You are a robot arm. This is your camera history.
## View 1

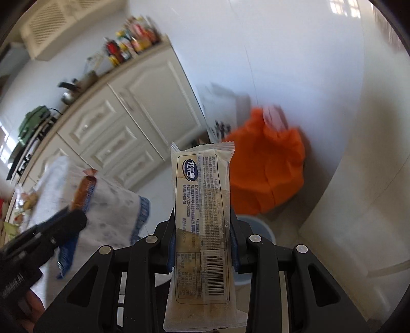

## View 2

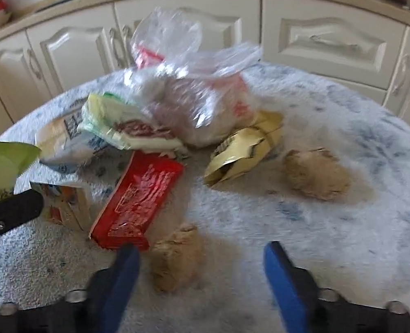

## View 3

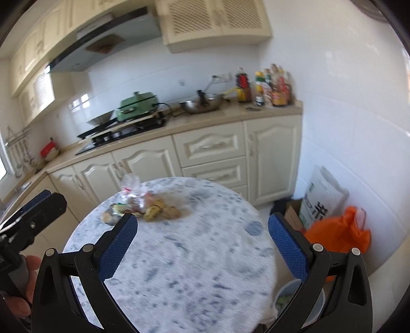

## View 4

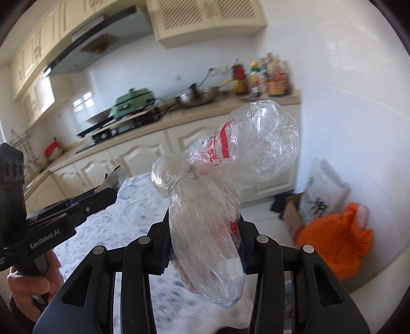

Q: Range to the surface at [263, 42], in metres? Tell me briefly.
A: I'd say 0.849m.
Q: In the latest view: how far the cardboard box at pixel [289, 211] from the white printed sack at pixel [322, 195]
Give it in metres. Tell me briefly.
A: Best guess: 0.335m.
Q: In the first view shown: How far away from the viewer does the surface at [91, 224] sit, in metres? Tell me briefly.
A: Its depth is about 0.232m.
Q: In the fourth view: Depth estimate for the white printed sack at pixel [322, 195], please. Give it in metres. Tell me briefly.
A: Maybe 0.573m.
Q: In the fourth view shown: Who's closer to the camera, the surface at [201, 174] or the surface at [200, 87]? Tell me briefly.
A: Pretty sure it's the surface at [201, 174].
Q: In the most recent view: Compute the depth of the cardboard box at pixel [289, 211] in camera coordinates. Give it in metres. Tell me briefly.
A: It's roughly 0.876m from the lens.
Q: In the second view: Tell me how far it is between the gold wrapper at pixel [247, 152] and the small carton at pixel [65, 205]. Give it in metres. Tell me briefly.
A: My estimate is 0.114m.
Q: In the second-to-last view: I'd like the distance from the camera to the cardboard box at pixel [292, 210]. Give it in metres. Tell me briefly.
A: I'd say 0.875m.
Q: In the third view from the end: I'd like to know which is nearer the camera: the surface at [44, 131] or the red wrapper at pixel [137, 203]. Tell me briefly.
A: The nearer one is the red wrapper at pixel [137, 203].
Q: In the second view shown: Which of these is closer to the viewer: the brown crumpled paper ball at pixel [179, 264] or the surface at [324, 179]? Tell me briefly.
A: That's the brown crumpled paper ball at pixel [179, 264].
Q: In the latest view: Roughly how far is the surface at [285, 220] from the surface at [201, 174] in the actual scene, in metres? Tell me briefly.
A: Best guess: 1.071m.
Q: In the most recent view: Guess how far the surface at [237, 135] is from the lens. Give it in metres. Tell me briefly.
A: It's 0.114m away.
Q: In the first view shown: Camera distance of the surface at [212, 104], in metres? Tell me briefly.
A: Roughly 0.616m.
